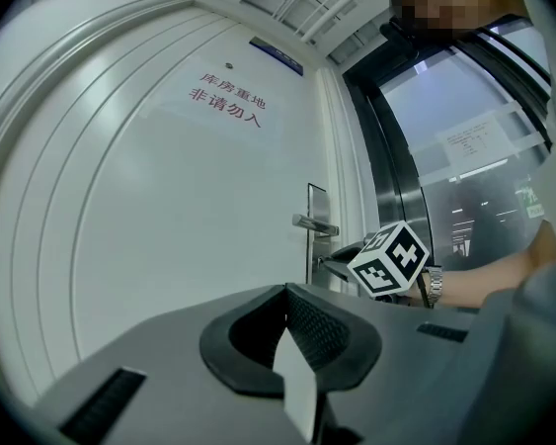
The actual distance between the point at <395, 189> and the point at <381, 290> is close to 63 cm.
The actual distance between the point at <188, 104> and the point at <154, 146> is close to 13 cm.
The actual distance between the point at <356, 100> and the point at <181, 259> is close to 123 cm.
Comparing the point at <356, 100> with the point at <305, 328>, the object at greater depth is the point at <356, 100>.
In this photo, of the point at <154, 146> and the point at <395, 189>, the more distant one is the point at <395, 189>.
Relative to the camera, the point at <381, 290> sits at a depth of 17 cm.
Along the camera's viewing axis, the point at <181, 259> is 20 cm out.
The point at <188, 104> appears at a camera distance of 23 cm.
